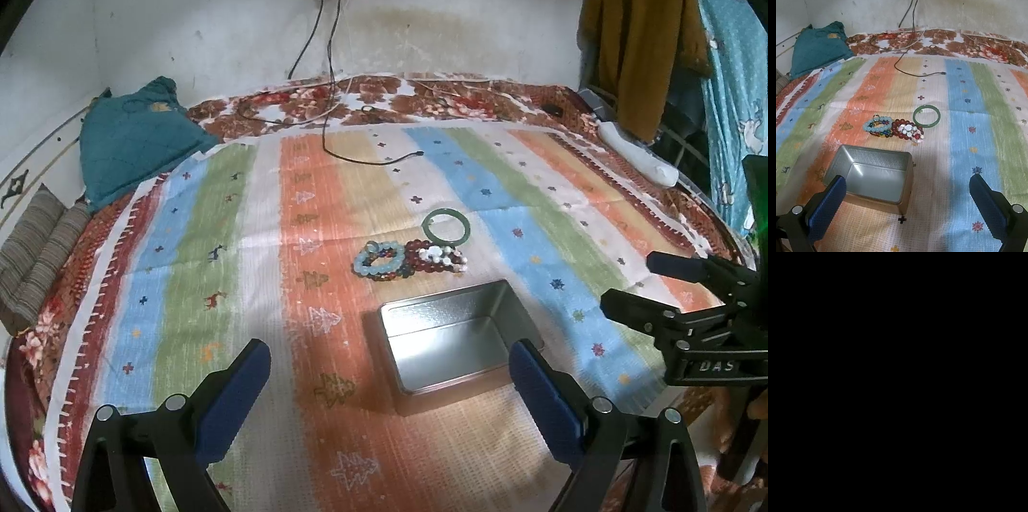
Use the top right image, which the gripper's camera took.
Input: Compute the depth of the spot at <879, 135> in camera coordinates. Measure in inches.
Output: That's 15.1 inches.
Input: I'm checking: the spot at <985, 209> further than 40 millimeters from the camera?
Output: Yes.
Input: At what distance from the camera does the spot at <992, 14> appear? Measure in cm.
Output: Roughly 68.9 centimeters.
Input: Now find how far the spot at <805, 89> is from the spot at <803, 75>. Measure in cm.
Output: 19.4 centimeters
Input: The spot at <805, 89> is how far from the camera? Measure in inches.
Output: Looks like 24.4 inches.
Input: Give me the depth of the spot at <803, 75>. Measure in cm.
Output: Approximately 72.9 centimeters.
